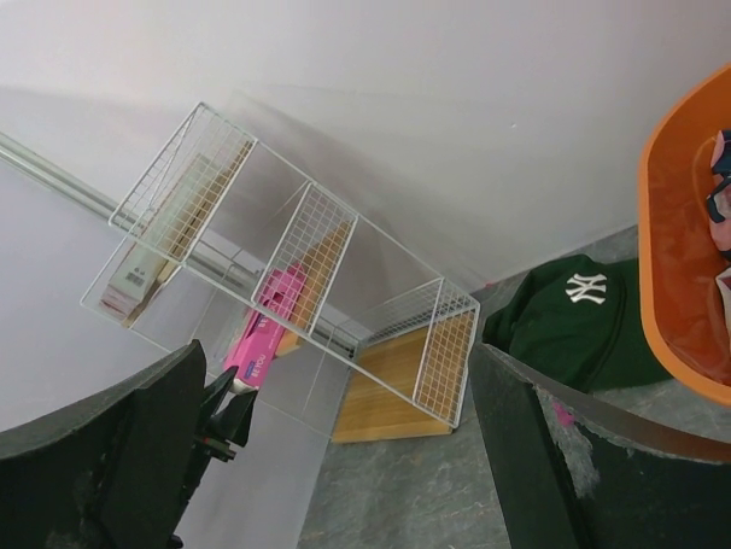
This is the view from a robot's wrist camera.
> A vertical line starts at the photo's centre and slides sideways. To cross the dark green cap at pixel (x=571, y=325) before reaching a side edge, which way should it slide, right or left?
Right
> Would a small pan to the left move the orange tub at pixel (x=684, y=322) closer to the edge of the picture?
Yes
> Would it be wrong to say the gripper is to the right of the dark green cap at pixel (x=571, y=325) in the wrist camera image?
Yes
